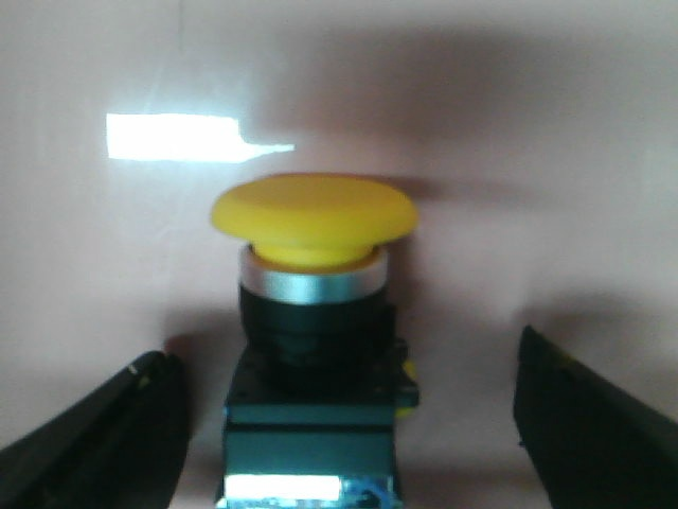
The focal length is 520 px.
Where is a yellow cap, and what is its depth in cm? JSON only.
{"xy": [307, 222], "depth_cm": 8.6}
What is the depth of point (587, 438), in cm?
8.5
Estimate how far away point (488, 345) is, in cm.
12.8
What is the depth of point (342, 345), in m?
0.10
